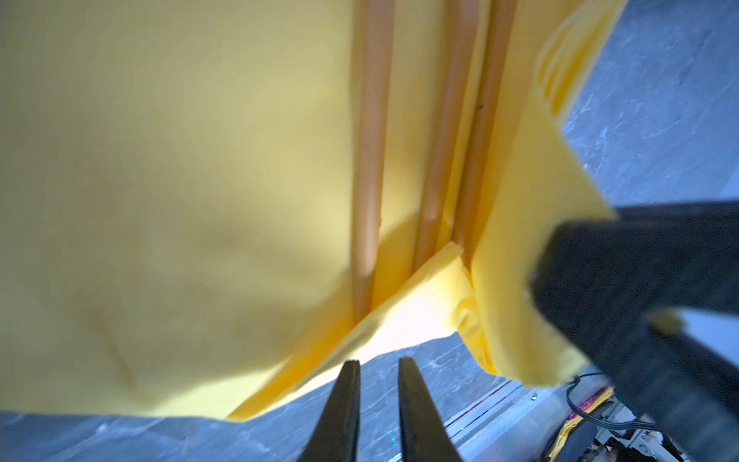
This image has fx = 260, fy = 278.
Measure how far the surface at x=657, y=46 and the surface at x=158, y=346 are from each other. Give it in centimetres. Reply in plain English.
About 25.8 centimetres, straight-line.
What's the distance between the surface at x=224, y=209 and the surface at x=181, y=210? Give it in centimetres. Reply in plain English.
About 0.9 centimetres.
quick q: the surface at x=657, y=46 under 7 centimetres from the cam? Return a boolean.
false
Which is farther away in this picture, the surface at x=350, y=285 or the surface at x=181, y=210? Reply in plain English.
The surface at x=350, y=285 is the more distant one.
